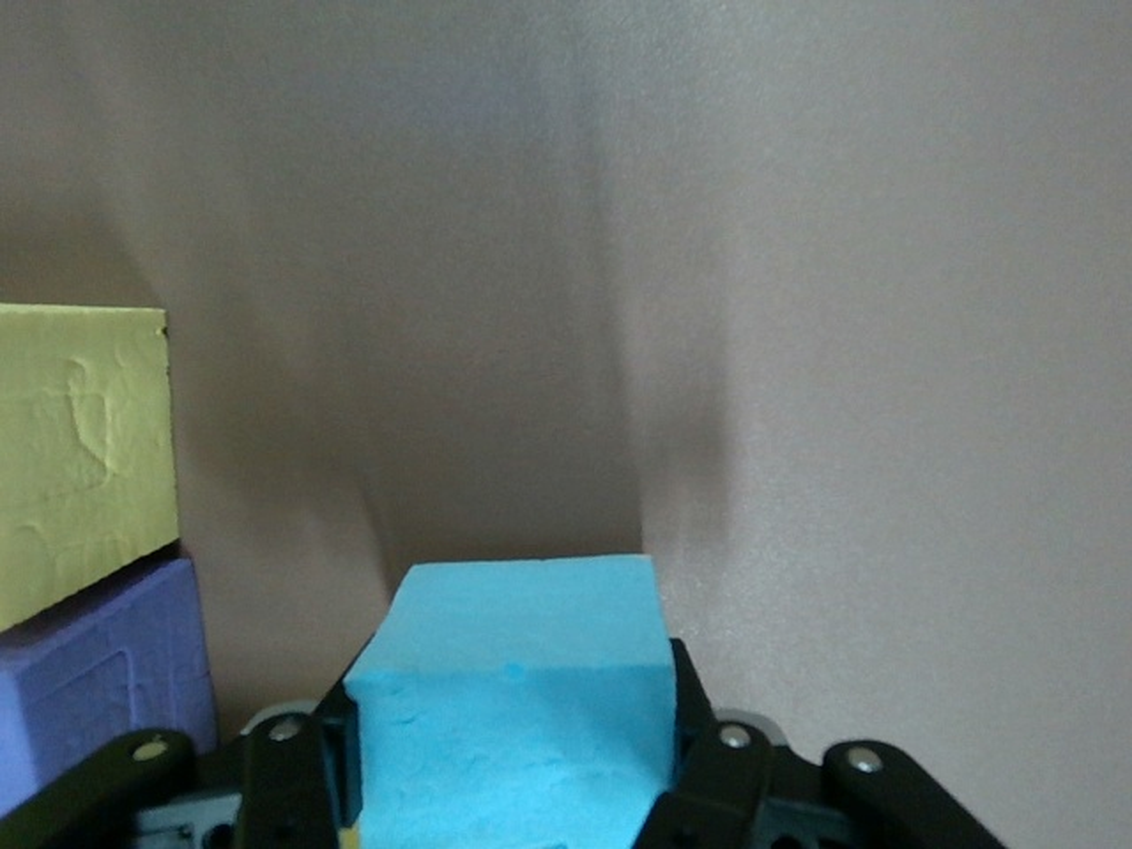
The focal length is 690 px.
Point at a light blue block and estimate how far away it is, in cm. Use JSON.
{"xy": [513, 685], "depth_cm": 12.1}
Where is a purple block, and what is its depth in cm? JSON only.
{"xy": [108, 664], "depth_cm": 15.8}
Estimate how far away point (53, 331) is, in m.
0.14
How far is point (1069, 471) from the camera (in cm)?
17.3
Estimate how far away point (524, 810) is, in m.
0.12
